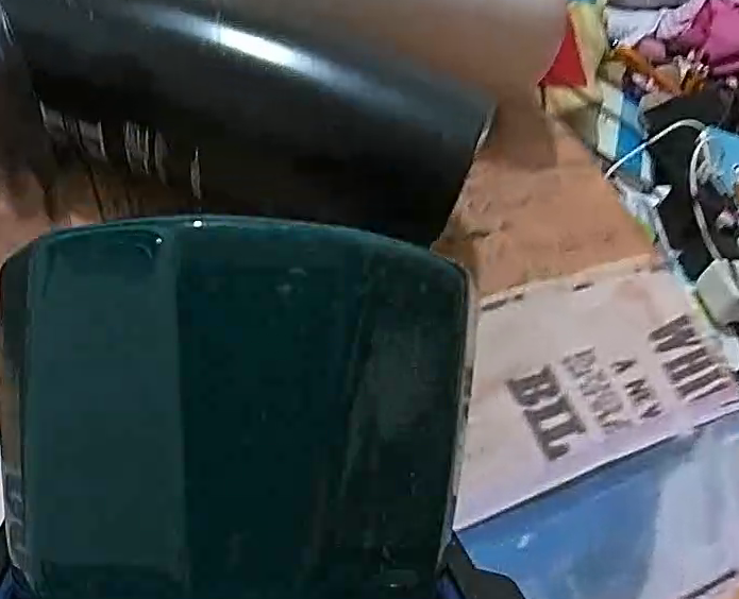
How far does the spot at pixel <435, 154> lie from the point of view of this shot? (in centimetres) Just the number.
16.0
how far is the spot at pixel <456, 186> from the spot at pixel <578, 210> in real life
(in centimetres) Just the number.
11.0
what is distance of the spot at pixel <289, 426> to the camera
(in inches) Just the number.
3.1
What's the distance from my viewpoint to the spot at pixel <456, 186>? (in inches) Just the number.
6.3
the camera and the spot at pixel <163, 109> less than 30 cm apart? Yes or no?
Yes
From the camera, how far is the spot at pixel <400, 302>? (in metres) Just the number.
0.085
